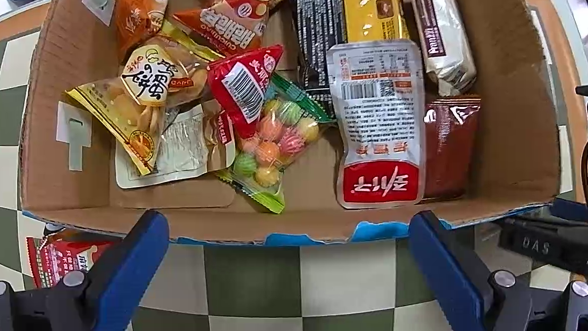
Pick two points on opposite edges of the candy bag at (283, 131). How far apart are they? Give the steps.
Actual size: about 8.2 cm
Endpoints: (247, 195), (305, 94)
Size in the image = sqrt((305 - 247)^2 + (195 - 94)^2) = 116 px
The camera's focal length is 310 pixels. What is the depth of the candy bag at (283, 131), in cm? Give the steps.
Depth = focal length * actual size / size in the image = 310 * 8.2 / 116 = 21.9 cm
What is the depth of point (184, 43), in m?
0.235
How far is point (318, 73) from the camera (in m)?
0.217
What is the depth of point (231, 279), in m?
0.220
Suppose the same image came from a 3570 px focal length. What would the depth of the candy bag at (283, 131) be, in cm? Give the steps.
Depth = focal length * actual size / size in the image = 3570 * 8.2 / 116 = 252.4 cm
